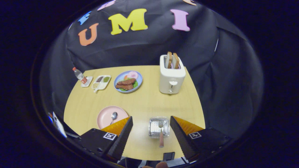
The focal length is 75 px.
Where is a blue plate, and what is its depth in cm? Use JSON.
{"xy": [137, 86], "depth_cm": 45.7}
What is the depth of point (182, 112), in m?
0.355
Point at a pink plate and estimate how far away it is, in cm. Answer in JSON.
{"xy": [110, 116], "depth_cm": 33.4}
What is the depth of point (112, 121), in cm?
31.7
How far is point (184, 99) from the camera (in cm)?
41.7
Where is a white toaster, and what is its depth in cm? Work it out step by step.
Pixel: (172, 76)
Opposite edges: (159, 73), (185, 75)
Span in the image = √((185 - 159)² + (75 - 73)²) = 26 px
Real span ≈ 11.8 cm
Distance = focal length · real span / span in the image = 75 · 11.8 / 26 = 34.0 cm
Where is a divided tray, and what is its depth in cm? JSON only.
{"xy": [101, 82], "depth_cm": 49.7}
